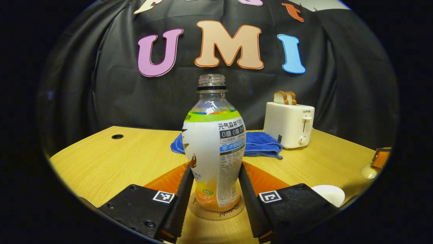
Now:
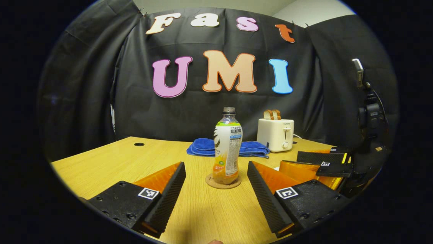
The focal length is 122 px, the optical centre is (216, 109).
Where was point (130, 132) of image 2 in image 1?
[113, 121]
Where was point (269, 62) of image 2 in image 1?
[278, 37]
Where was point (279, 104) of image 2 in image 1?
[289, 86]
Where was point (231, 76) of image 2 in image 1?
[231, 49]
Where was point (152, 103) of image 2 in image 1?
[136, 85]
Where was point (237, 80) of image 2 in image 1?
[239, 54]
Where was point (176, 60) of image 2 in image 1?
[164, 34]
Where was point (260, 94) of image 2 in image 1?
[268, 72]
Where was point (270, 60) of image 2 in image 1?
[278, 35]
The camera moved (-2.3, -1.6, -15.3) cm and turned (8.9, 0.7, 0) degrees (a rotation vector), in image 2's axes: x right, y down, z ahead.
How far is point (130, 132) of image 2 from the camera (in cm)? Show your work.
In image 1: (113, 121)
Lens distortion: too large to triangulate
Estimated depth ≈ 63.0 cm
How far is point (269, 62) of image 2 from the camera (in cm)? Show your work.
In image 1: (278, 37)
Lens distortion: too large to triangulate
Estimated depth ≈ 80.5 cm
